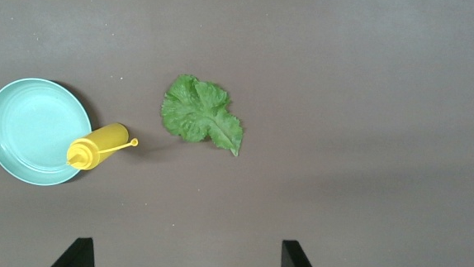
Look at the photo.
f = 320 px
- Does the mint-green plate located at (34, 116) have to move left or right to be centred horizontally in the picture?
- Right.
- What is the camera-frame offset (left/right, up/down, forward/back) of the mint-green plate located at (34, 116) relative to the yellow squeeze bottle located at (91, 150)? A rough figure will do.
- 162 mm left, then 53 mm up, then 145 mm forward.
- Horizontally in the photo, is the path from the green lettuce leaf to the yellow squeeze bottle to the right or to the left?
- Left.
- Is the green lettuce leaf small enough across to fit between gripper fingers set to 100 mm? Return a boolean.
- False
